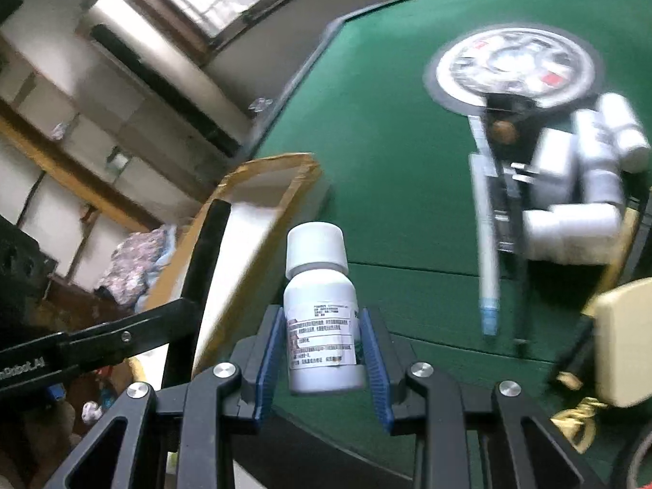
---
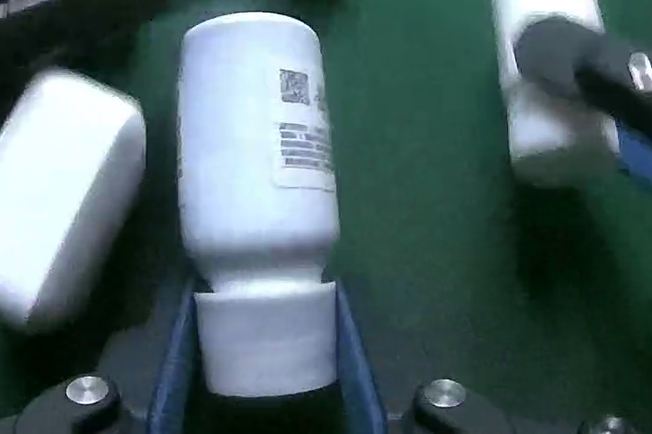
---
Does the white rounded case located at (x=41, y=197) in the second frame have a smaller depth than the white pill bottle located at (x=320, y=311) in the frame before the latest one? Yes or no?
Yes.
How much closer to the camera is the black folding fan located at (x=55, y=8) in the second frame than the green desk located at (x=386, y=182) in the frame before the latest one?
16.5 centimeters.
